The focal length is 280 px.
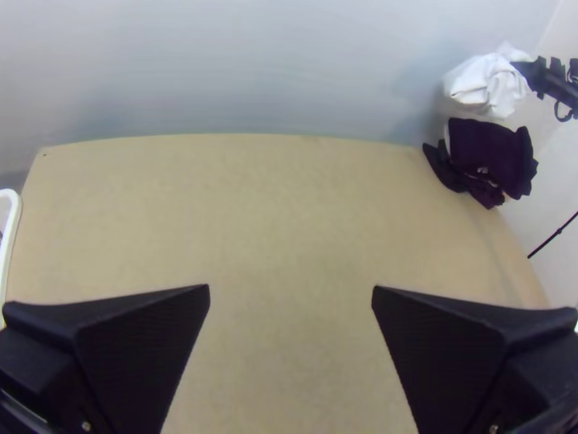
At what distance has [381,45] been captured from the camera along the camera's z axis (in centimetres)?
58.1

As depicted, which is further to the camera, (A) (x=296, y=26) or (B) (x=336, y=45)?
(B) (x=336, y=45)

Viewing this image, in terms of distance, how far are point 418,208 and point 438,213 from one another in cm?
6.6

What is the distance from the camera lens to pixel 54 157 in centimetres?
37.7

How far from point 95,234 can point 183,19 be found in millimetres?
430

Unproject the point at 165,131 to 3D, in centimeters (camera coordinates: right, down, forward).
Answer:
(-30.2, -21.1, 61.0)

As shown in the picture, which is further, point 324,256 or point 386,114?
point 386,114

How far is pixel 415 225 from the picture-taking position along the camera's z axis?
528 mm

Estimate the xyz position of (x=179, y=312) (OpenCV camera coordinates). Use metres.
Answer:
(-0.036, 0.031, 0.081)

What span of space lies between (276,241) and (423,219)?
0.340m

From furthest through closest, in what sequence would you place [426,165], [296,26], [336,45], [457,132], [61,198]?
1. [426,165]
2. [457,132]
3. [336,45]
4. [296,26]
5. [61,198]

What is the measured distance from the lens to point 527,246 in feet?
3.814

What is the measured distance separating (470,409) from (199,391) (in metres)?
0.290

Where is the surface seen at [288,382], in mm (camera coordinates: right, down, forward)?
(-1, 193, 284)

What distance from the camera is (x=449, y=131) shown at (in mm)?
659

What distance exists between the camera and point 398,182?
0.608 meters

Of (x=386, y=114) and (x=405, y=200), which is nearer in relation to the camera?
(x=405, y=200)

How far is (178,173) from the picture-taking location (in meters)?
0.438

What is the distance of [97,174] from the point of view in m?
0.387

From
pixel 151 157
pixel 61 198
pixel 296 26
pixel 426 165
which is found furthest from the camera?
pixel 426 165

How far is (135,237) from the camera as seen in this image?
0.343 metres

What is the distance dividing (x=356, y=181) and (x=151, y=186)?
0.390 meters

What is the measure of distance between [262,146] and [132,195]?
270 mm
